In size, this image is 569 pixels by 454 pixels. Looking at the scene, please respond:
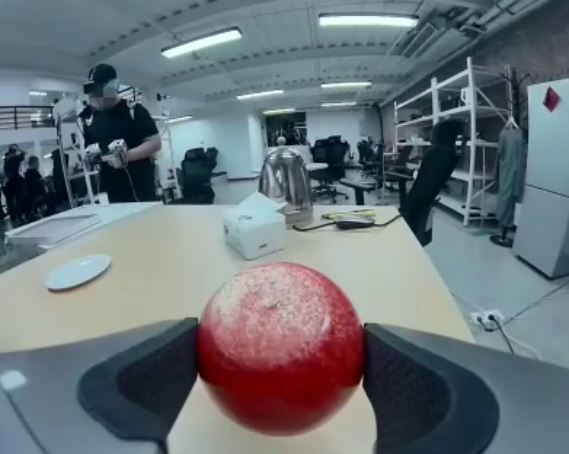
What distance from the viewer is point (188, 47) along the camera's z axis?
2222mm

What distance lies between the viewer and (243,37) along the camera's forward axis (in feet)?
8.91

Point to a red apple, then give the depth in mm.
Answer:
(281, 345), 64 mm

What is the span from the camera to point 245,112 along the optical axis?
15.062 ft

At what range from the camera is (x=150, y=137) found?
1195mm

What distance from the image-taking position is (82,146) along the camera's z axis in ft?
6.83

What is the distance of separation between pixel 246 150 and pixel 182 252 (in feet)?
15.56

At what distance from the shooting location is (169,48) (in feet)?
7.15

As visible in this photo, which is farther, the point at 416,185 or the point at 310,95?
the point at 310,95

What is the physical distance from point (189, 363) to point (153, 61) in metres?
4.73

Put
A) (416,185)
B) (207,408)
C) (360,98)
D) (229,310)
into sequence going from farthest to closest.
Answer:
(360,98) → (416,185) → (207,408) → (229,310)

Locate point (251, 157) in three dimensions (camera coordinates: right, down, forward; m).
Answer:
(-0.764, -1.576, 4.840)

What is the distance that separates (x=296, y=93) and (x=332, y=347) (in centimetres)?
534.9

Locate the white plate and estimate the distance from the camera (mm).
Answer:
[79,272], 366 mm

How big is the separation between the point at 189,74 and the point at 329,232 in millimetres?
4957

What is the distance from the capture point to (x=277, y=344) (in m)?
0.07

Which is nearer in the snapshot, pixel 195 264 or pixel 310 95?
pixel 195 264

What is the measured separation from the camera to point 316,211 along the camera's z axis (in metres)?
0.68

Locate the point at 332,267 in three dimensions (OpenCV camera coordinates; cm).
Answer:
(8.3, 7.0, 37.7)
